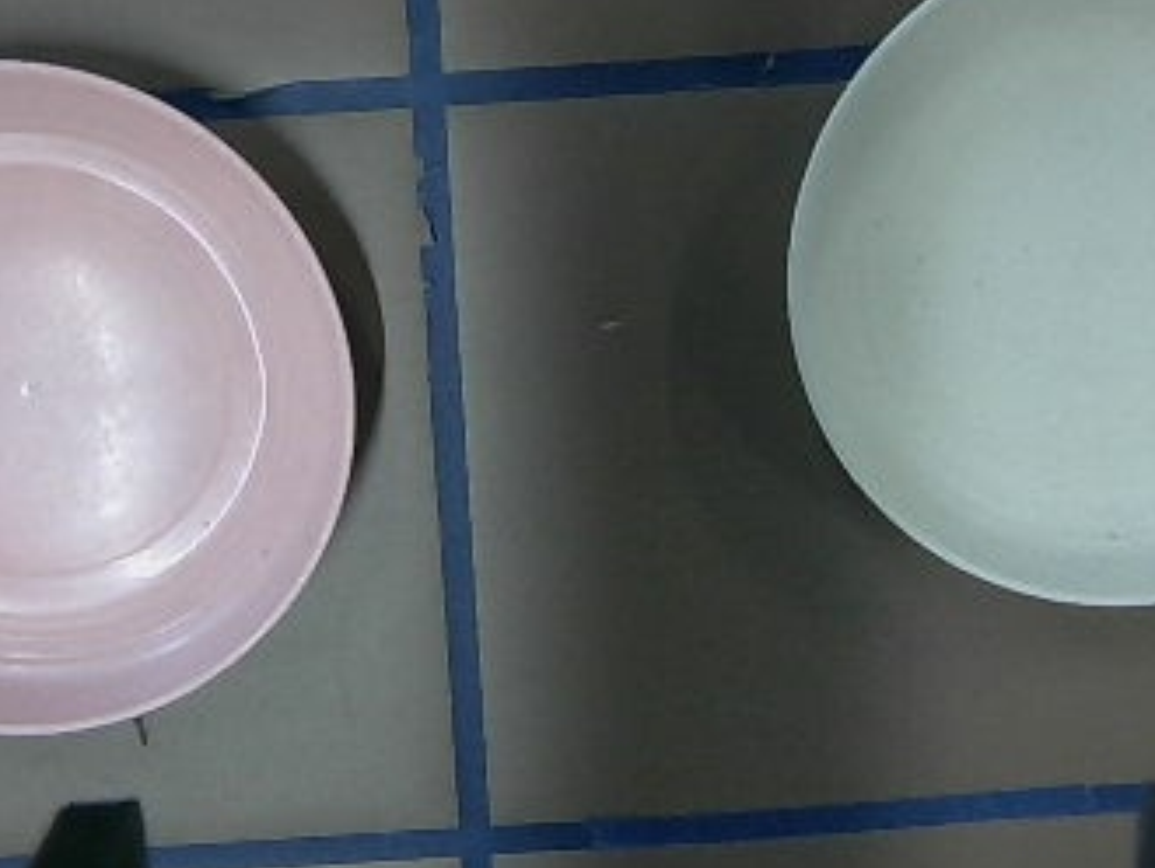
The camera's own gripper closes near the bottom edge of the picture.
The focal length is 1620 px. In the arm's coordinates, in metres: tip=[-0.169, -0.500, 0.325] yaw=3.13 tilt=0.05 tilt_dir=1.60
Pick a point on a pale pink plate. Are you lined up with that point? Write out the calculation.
Pale pink plate: pixel (12, 407)
Where the gripper would land: (545, 265)
Error right in the picture ≈ -0.165 m
Error up in the picture ≈ -0.043 m
Picture right, in the arm's axes = (cos(yaw), sin(yaw)) = (cos(3.13), sin(3.13)) = (-1.000, 0.012)
Picture up, in the arm's axes = (-sin(yaw), cos(yaw)) = (-0.012, -1.000)
Move = error right · picture right + error up · picture up = -0.165 · (-1.000, 0.012) + (-0.043) · (-0.012, -1.000) = (0.166, 0.041) m
Goal = tip + move = (-0.169, -0.500) + (0.166, 0.041) = (-0.003, -0.459) m
Length of the move = √(0.166² + 0.041²) = 0.171 m
Lined up (within 0.02 m)? 0.171 ≥ 0.02, so no
